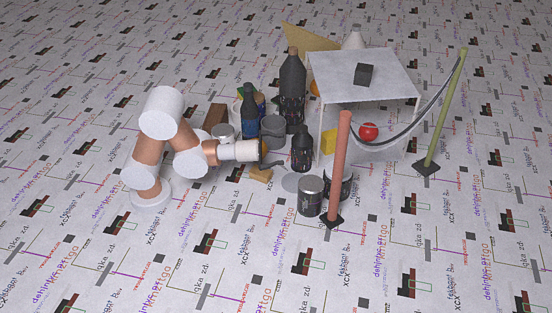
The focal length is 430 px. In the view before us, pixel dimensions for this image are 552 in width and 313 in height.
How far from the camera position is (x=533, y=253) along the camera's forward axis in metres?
1.150

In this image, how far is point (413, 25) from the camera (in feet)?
6.940

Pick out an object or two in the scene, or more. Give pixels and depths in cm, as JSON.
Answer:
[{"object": "bottle", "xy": [301, 150], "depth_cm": 130.6}, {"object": "block", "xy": [260, 175], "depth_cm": 133.0}]

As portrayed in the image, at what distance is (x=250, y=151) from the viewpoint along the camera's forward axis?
1.129 metres

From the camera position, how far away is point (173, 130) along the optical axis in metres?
1.049

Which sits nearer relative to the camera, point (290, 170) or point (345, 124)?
point (345, 124)

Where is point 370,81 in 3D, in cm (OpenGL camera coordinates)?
(27.4, 21.7, -125.3)

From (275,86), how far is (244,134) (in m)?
0.375

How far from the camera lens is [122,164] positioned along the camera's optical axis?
1.405 meters

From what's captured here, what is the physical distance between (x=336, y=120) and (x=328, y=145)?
0.635 ft

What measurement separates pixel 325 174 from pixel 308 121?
1.159 ft

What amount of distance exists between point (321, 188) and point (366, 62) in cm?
45.6

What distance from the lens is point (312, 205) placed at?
1.202m

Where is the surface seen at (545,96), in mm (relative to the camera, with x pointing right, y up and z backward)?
(1047, 234, -1676)

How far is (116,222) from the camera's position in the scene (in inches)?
48.50

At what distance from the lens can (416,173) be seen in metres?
1.370

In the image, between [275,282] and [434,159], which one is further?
[434,159]

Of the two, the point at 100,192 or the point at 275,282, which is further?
the point at 100,192
